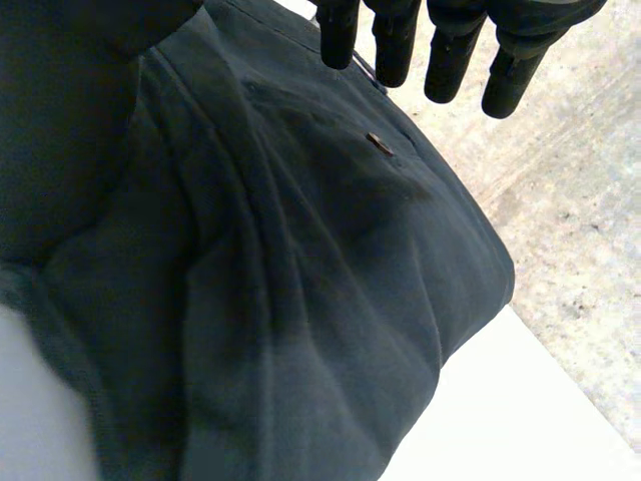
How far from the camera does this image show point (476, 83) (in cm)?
68.1

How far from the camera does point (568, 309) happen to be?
1.882 feet

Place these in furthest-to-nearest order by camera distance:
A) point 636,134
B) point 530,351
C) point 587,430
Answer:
point 636,134 > point 530,351 > point 587,430

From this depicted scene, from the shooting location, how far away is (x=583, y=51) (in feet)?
1.963

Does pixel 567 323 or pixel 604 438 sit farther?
pixel 567 323

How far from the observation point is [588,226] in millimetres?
571

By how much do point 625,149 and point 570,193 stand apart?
9.0 cm

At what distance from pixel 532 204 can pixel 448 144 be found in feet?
0.575

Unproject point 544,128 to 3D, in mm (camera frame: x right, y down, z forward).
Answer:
(358, -171, 616)

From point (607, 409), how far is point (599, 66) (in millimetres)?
495

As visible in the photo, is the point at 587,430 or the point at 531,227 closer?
the point at 587,430

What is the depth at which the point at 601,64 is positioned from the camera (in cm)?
58.4

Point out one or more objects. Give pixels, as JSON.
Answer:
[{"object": "small button", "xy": [380, 144]}]

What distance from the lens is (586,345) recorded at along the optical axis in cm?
55.7

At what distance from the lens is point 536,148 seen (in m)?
0.620

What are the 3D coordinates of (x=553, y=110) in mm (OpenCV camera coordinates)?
(370, -198, 612)

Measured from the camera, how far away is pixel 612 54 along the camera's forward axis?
0.578 metres

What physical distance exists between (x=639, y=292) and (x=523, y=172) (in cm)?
22.9
